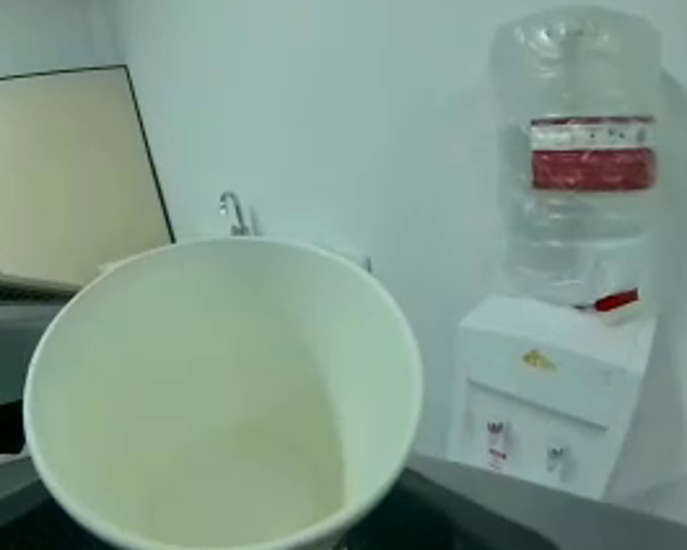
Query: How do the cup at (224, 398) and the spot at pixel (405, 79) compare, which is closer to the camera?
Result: the cup at (224, 398)
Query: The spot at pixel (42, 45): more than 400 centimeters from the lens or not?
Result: no
